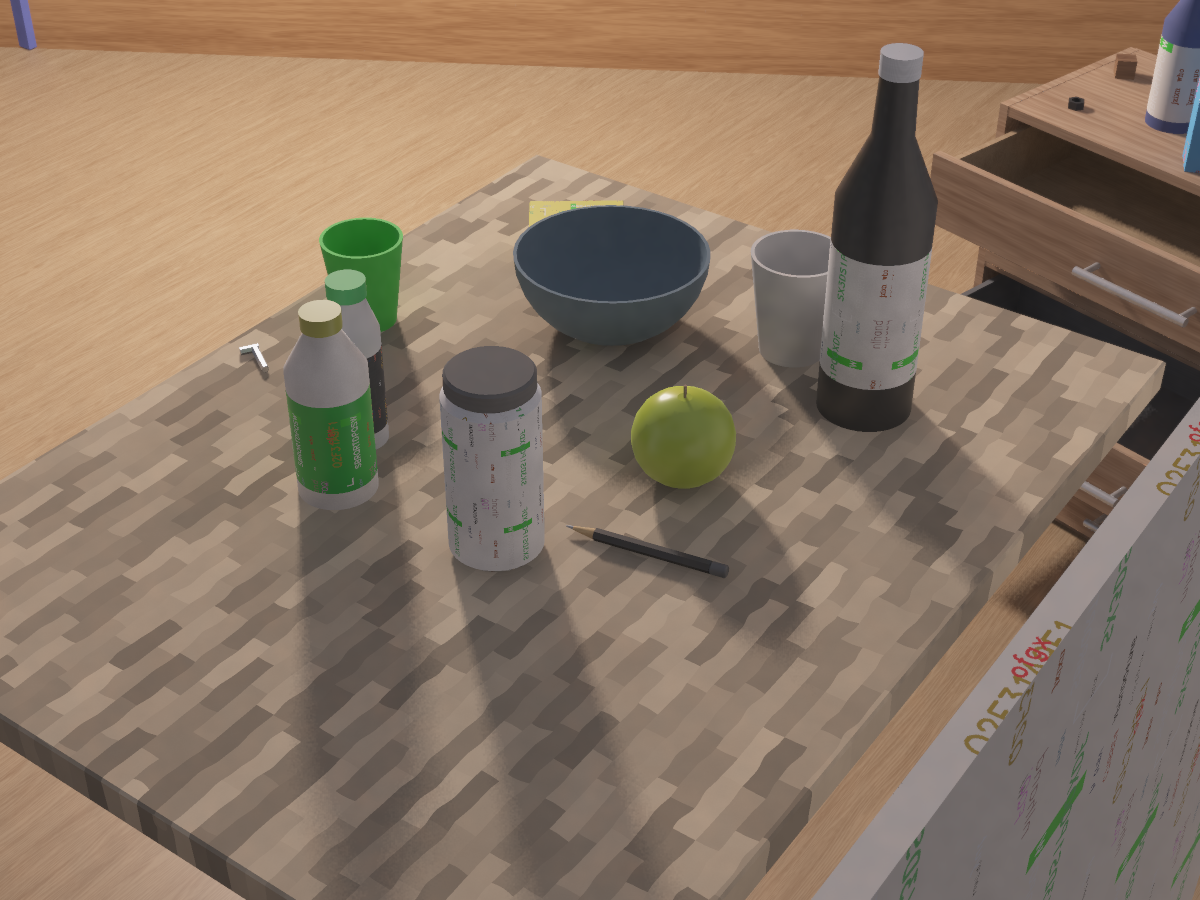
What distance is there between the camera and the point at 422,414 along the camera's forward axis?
139.5 centimetres

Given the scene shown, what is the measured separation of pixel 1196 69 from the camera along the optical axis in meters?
2.12

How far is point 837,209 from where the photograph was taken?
1293 mm

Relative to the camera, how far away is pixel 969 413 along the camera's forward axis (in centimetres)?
139.8

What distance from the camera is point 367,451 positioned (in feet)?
4.21

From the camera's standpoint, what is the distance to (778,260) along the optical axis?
57.39 inches

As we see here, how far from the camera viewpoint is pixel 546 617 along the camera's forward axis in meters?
1.20

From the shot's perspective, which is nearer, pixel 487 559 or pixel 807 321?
pixel 487 559

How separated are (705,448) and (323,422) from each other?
0.28m

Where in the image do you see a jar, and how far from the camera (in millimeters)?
(493,458), 1172 millimeters

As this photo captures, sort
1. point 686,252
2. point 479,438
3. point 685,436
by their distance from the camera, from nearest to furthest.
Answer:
point 479,438, point 685,436, point 686,252

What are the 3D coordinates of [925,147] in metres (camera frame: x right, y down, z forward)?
(0.632, -0.587, 3.401)

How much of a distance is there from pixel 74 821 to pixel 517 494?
3.448 feet

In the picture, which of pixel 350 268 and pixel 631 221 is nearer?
pixel 350 268

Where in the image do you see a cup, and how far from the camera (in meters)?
(790,296), 1.402 meters

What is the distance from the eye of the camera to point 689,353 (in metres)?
1.47

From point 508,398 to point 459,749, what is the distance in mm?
229

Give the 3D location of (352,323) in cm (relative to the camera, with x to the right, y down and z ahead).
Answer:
(-18.2, -9.3, 129.0)

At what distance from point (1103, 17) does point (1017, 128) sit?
1.44 metres
